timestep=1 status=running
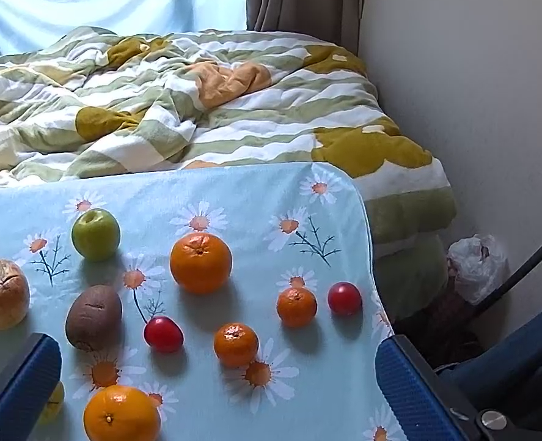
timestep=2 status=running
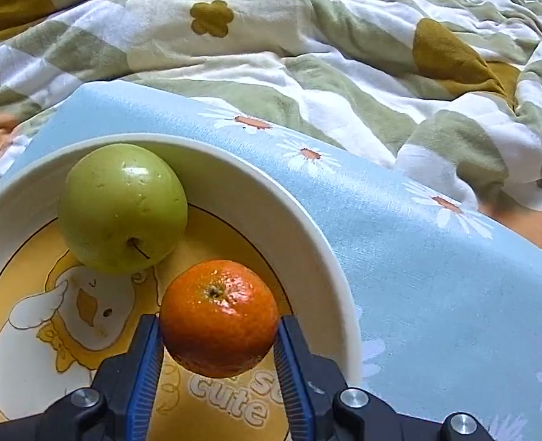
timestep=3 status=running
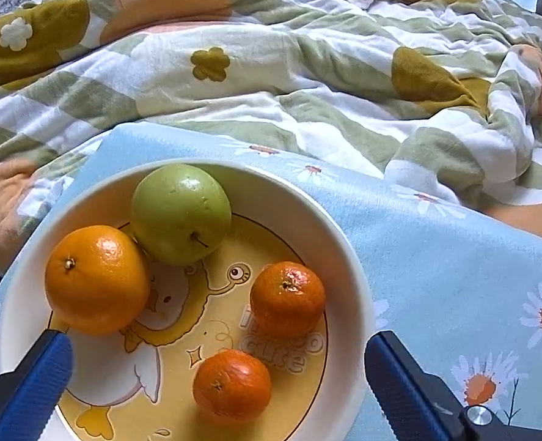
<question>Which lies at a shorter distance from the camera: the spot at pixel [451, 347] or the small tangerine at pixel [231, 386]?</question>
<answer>the small tangerine at pixel [231, 386]</answer>
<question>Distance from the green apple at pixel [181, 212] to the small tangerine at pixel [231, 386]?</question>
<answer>about 88 mm</answer>
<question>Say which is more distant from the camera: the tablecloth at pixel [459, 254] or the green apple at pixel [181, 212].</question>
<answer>the tablecloth</answer>
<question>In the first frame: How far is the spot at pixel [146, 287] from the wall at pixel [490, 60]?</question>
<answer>about 802 mm</answer>
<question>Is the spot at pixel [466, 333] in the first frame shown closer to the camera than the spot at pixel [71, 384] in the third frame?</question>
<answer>no</answer>
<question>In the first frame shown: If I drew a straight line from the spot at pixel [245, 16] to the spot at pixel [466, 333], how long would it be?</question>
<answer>about 1452 mm</answer>
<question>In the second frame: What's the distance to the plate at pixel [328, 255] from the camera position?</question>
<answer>about 137 mm</answer>
